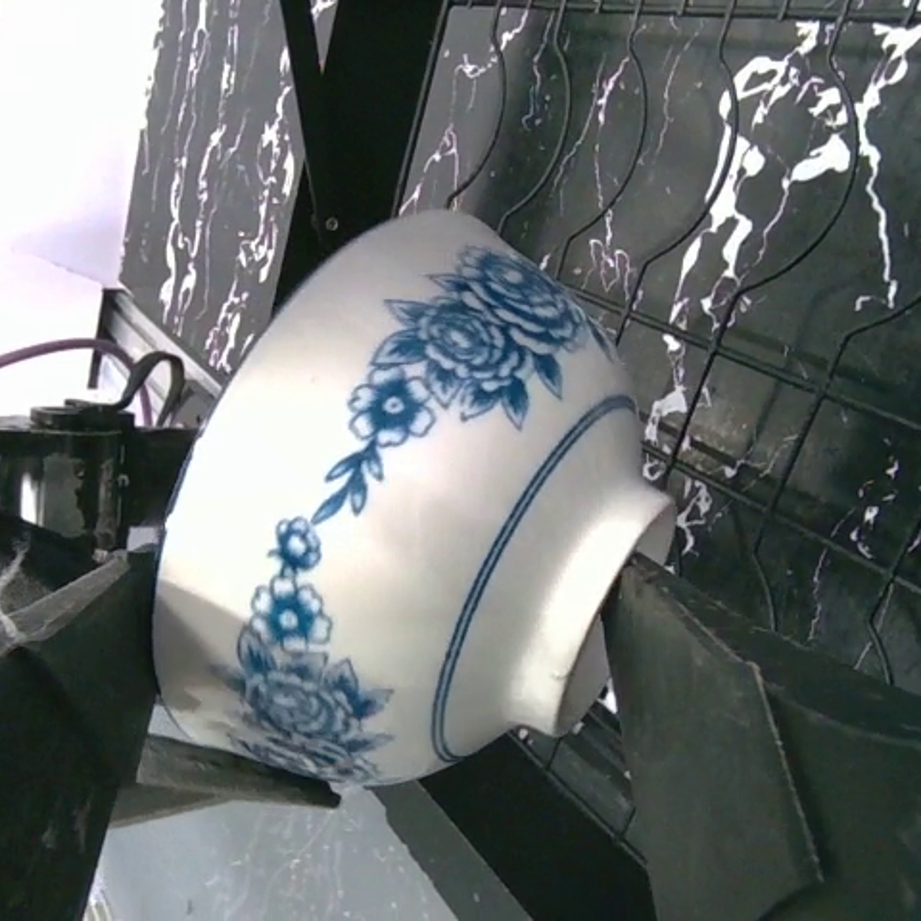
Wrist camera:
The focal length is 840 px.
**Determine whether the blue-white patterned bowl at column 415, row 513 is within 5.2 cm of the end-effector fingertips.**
yep

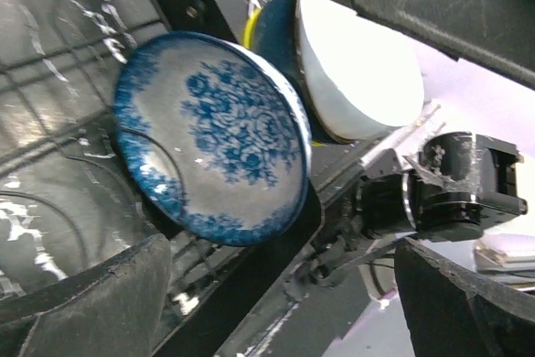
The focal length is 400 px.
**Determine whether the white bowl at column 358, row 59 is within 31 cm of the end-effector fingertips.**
yep

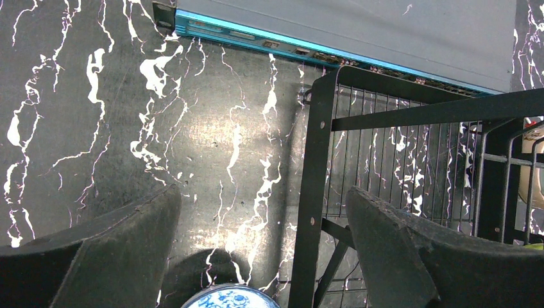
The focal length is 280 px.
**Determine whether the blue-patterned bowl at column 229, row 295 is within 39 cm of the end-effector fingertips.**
yep

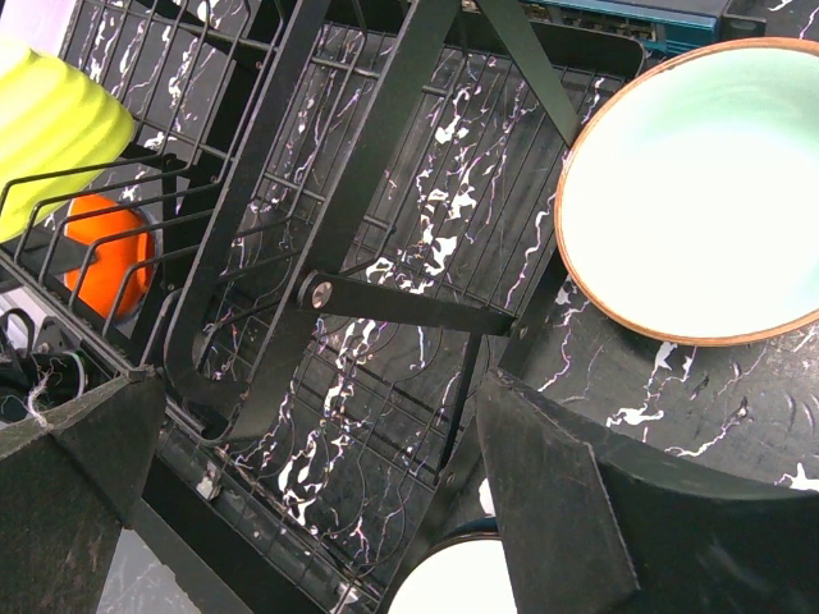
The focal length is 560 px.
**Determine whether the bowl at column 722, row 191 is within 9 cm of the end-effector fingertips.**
nope

